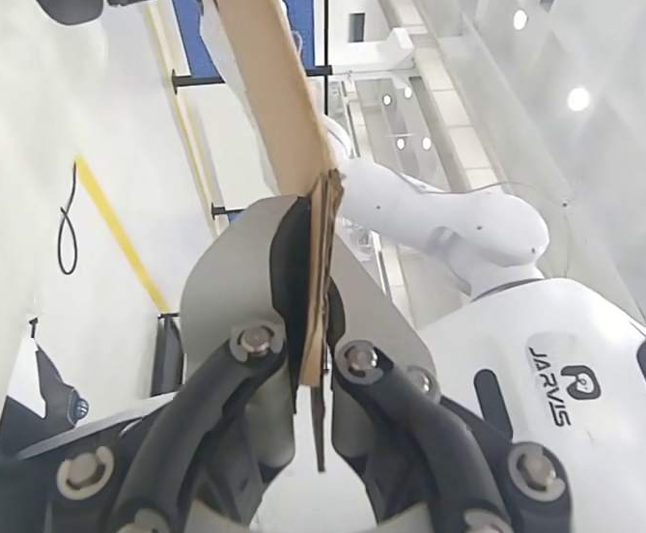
- Order the point at <158, 301> and the point at <88, 40> by distance to the camera: which is closest? Reply in plain English.
- The nearer one is the point at <88, 40>.
- Distance to the point at <594, 196> exceeds distance to the point at <187, 451> by how much in millimetres? Reply in plain English.
- The point at <594, 196> is farther by 3982 millimetres.
- Which sits further from the lens, the point at <569, 311> or the point at <631, 205>? Reply in plain English.
- That would be the point at <631, 205>.
- Find the distance between the point at <68, 532> and the camera. (Unit: millimetres) Reply in plain English.
- 66 millimetres.
- How much distance lies between the point at <187, 451> and the point at <88, 40>, point to point in millimetres? Reply in plain English.
- About 623 millimetres apart.
